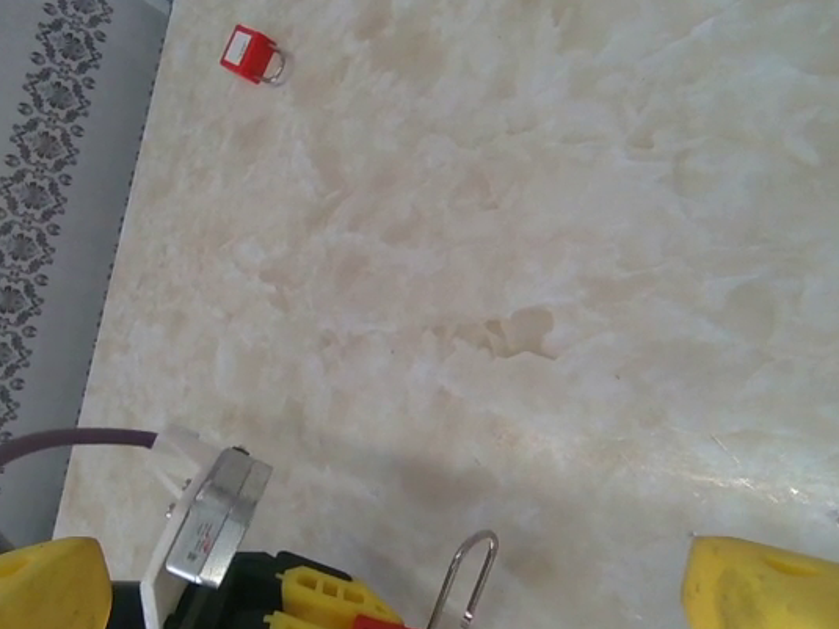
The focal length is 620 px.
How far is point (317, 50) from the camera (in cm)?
49.0
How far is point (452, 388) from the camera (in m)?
0.342
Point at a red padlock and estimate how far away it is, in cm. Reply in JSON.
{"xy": [251, 50], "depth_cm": 52.3}
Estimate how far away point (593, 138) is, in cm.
31.3
